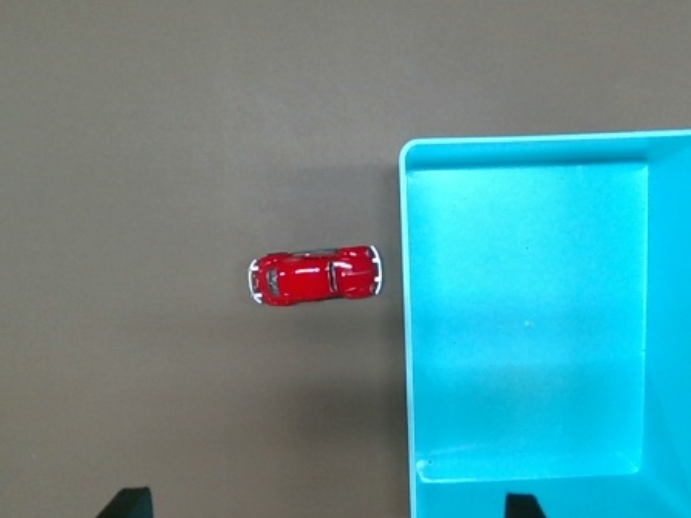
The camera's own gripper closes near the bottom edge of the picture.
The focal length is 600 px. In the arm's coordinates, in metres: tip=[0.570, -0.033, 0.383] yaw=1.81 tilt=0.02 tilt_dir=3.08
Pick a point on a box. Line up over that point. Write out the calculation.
Box: at (563, 255)
Where the gripper would land: (354, 316)
Error right in the picture: about 0.189 m
Error up in the picture: about 0.053 m
Picture right, in the arm's axes = (cos(yaw), sin(yaw)) = (cos(1.81), sin(1.81)) = (-0.237, 0.972)
Picture up, in the arm's axes = (-sin(yaw), cos(yaw)) = (-0.972, -0.237)
Move = error right * picture right + error up * picture up = 0.189 * (-0.237, 0.972) + 0.053 * (-0.972, -0.237) = (-0.096, 0.171) m
Target = tip + move = (0.570, -0.033) + (-0.096, 0.171) = (0.474, 0.138) m
Length of the move = sqrt((-0.096)^2 + 0.171^2) = 0.196 m
Lined up to begin with (within 0.02 m)? 0.196 >= 0.02, so no
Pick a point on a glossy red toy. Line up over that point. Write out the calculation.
Glossy red toy: at (285, 279)
Where the gripper would land: (354, 316)
Error right in the picture: about -0.058 m
Error up in the picture: about 0.038 m
Picture right, in the arm's axes = (cos(yaw), sin(yaw)) = (cos(1.81), sin(1.81)) = (-0.237, 0.972)
Picture up, in the arm's axes = (-sin(yaw), cos(yaw)) = (-0.972, -0.237)
Move = error right * picture right + error up * picture up = -0.058 * (-0.237, 0.972) + 0.038 * (-0.972, -0.237) = (-0.023, -0.065) m
Target = tip + move = (0.570, -0.033) + (-0.023, -0.065) = (0.547, -0.098) m
Length of the move = sqrt((-0.023)^2 + (-0.065)^2) = 0.069 m
Lined up to begin with (within 0.02 m)? 0.069 >= 0.02, so no
